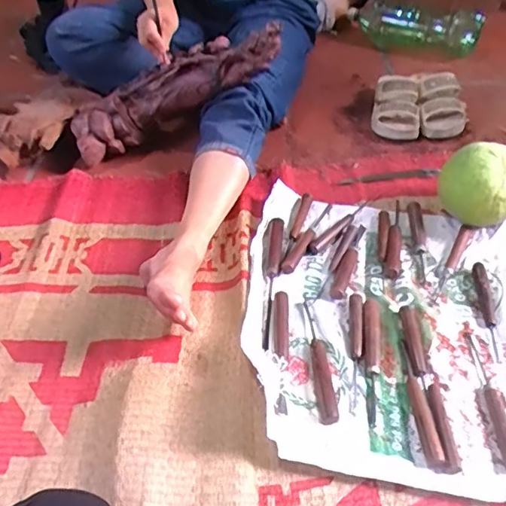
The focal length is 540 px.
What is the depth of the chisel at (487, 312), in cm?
77.7
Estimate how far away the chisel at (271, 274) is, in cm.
82.6
